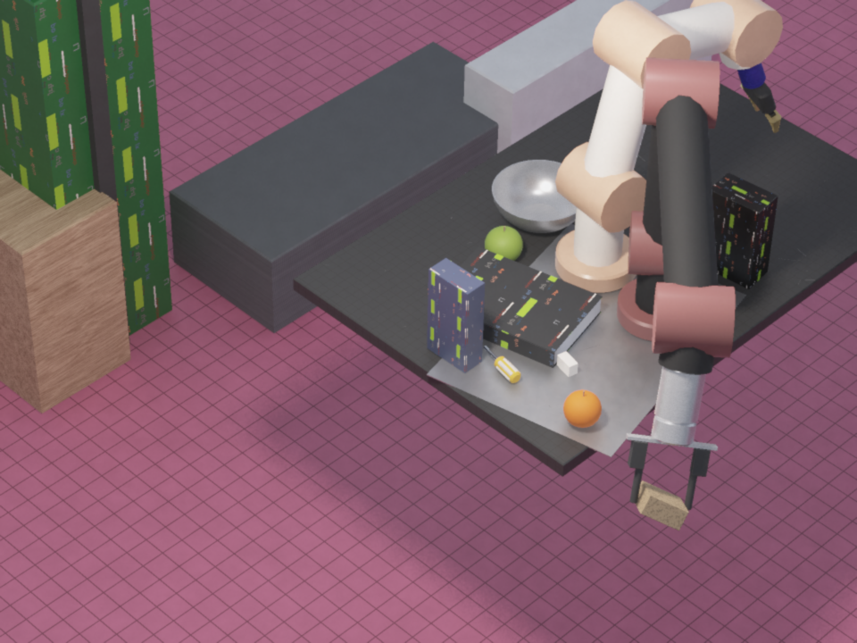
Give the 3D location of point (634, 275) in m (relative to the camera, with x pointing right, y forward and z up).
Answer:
(0.346, 4.127, 0.077)

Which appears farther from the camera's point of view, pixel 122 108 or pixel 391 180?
pixel 391 180

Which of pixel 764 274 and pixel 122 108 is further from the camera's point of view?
pixel 122 108

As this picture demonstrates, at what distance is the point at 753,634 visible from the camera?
4.57 metres

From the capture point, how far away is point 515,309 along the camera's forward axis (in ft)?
13.20

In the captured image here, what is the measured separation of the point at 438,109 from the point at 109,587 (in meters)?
1.41

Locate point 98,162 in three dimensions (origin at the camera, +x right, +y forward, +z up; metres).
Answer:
(-0.645, 4.796, 0.310)

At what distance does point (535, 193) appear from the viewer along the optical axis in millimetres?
4287

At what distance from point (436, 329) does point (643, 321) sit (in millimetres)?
341

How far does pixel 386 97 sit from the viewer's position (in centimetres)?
546.8

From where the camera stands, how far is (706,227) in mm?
3580

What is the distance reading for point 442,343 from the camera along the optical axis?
3.96 meters

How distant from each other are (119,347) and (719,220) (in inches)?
59.30

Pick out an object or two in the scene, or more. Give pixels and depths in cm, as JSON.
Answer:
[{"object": "box", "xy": [743, 229], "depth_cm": 405.5}]

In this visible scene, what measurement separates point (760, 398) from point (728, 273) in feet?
3.17

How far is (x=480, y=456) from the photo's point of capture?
4914 millimetres

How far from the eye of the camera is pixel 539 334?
397.7 centimetres

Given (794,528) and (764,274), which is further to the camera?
(794,528)
